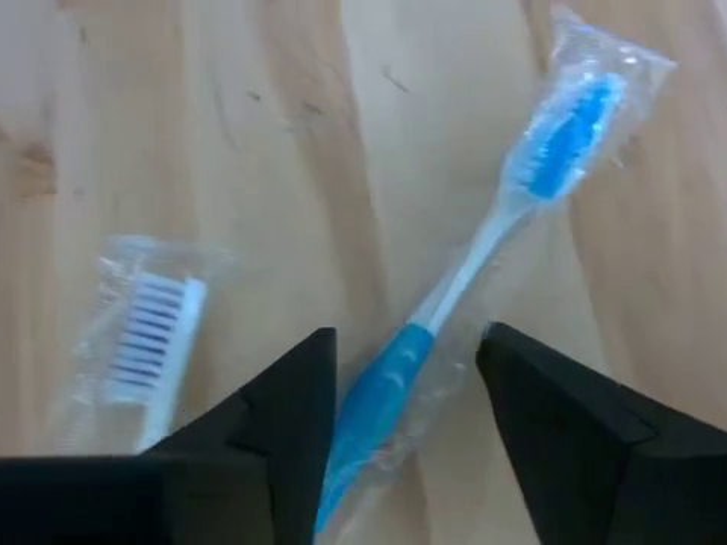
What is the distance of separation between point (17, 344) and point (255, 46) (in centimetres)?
7.1

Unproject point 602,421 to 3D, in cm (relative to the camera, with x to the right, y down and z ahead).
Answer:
(3.2, 2.0, 6.5)

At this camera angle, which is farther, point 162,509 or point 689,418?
point 689,418

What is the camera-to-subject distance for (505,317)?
78 millimetres

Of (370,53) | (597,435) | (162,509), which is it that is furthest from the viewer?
(370,53)

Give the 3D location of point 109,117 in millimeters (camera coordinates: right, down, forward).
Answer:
(-53, -32, 103)

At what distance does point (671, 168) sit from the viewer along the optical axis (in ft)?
0.251

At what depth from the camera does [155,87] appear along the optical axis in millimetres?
100

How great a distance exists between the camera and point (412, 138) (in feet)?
0.272

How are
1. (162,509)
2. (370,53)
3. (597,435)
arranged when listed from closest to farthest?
(162,509) < (597,435) < (370,53)

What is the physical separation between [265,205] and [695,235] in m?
0.071

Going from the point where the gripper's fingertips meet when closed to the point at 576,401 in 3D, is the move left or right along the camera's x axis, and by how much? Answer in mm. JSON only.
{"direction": "right", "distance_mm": 17}

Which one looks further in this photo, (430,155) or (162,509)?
(430,155)

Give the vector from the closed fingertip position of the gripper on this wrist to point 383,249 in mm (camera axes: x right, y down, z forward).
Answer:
(-10, -21, -27)

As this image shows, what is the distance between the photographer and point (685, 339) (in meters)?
0.073

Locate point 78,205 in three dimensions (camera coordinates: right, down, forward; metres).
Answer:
(-0.055, -0.013, 0.095)

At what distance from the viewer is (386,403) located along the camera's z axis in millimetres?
76

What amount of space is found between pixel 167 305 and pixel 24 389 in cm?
3.1

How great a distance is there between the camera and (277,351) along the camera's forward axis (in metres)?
0.086

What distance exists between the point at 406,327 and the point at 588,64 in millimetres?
53

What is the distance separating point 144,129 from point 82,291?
33mm

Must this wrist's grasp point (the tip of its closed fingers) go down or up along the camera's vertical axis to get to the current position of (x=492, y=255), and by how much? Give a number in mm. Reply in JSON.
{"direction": "up", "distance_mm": 20}

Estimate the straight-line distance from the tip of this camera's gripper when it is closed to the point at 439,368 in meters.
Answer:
0.030

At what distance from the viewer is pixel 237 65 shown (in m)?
0.092

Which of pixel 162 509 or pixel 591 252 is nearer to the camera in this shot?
pixel 162 509

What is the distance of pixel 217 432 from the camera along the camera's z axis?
0.203 ft
